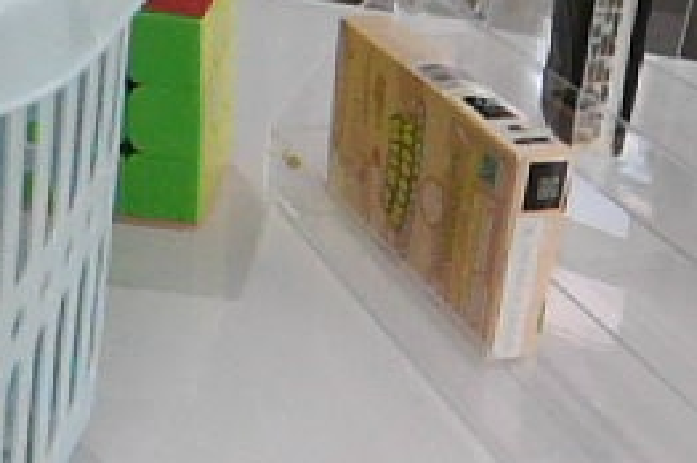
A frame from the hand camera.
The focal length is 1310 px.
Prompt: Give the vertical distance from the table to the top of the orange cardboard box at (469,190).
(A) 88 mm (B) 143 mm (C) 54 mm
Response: A

